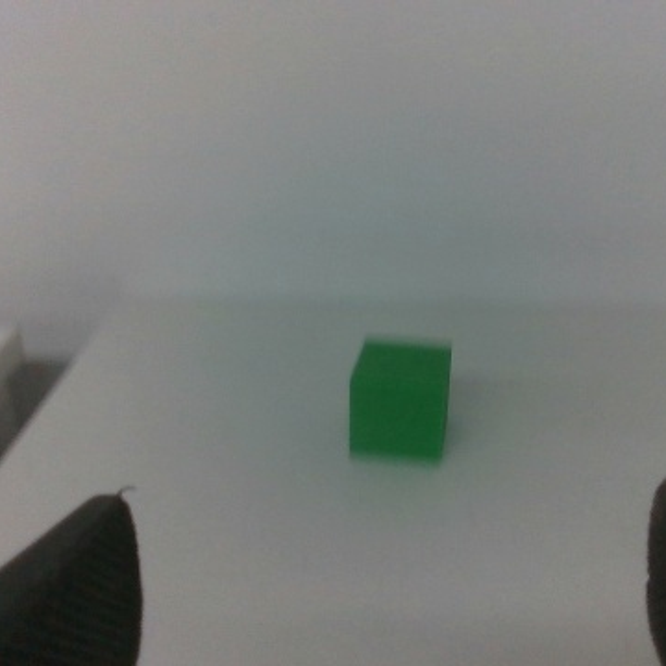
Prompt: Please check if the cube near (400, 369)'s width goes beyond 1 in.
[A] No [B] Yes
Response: [B] Yes

